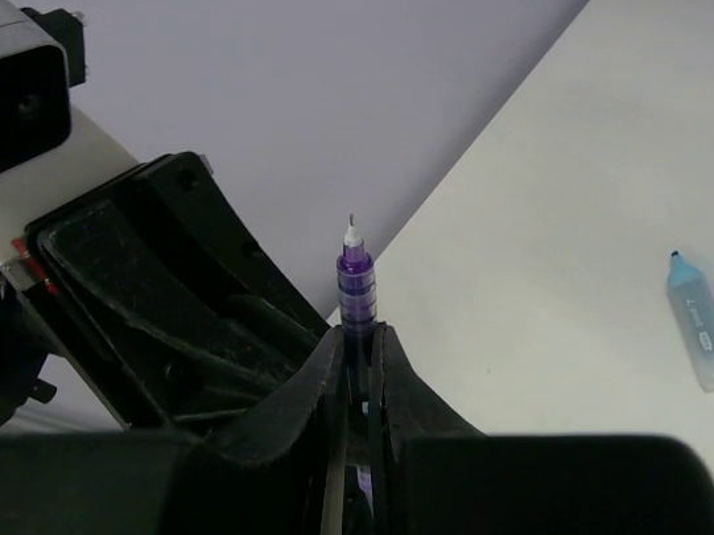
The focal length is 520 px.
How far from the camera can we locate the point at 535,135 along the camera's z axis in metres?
0.544

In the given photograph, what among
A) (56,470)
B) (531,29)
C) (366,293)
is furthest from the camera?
(531,29)

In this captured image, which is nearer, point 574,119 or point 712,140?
point 712,140

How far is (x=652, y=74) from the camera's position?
457 millimetres

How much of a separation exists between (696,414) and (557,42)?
453 millimetres

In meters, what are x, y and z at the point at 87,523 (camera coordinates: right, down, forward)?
(-0.016, 0.015, 0.031)

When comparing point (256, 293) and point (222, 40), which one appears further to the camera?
point (222, 40)

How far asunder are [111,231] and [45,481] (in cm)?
14.1

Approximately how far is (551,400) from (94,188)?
0.338m

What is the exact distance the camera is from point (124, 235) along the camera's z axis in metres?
0.163

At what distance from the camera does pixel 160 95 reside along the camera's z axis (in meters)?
0.545

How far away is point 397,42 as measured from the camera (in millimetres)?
576

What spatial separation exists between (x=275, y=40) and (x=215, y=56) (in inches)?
2.48

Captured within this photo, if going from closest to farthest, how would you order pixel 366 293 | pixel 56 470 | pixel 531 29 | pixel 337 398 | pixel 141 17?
pixel 56 470, pixel 337 398, pixel 366 293, pixel 141 17, pixel 531 29

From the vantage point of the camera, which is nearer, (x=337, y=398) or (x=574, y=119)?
(x=337, y=398)

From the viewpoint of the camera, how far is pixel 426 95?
61.3 cm

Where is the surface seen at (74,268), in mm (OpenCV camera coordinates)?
(-81, 0, 153)

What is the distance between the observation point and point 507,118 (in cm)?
59.7

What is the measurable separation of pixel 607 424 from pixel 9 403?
0.350 meters

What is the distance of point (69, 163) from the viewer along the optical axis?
0.566 feet

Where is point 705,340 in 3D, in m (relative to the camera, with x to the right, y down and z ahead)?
(0.214, 0.045, 0.307)

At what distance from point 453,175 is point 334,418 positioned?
574 mm

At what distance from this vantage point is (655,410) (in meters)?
0.323
